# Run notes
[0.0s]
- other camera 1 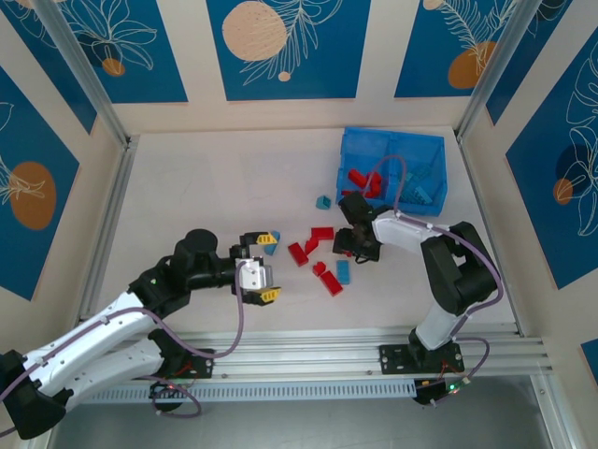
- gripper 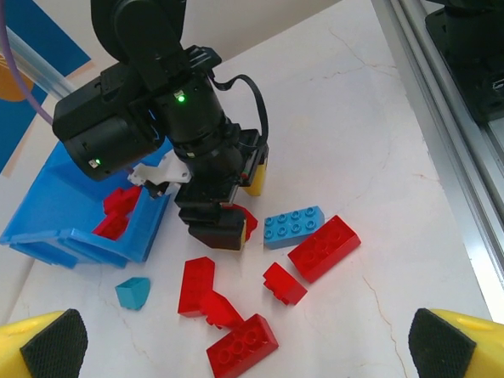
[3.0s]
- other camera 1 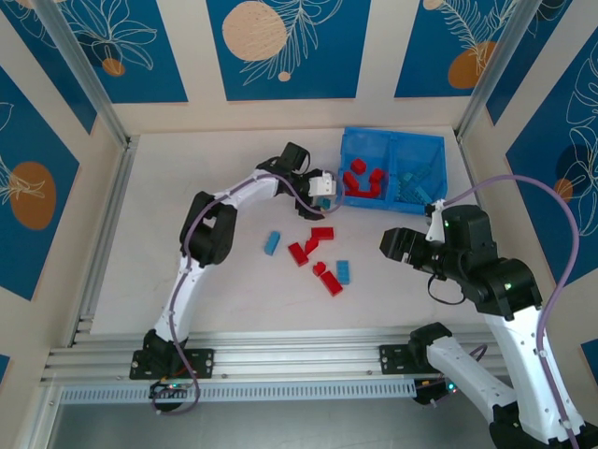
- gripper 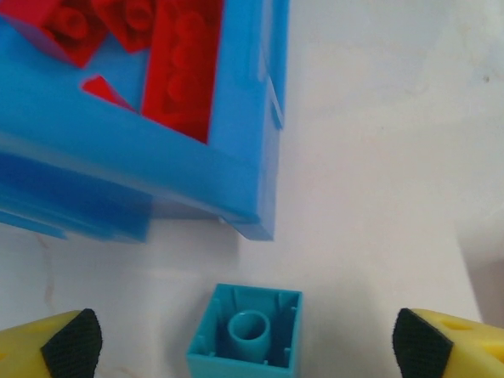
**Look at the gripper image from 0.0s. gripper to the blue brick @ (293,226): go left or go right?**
right

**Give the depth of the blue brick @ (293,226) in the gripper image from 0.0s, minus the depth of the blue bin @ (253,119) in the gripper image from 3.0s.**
264 mm

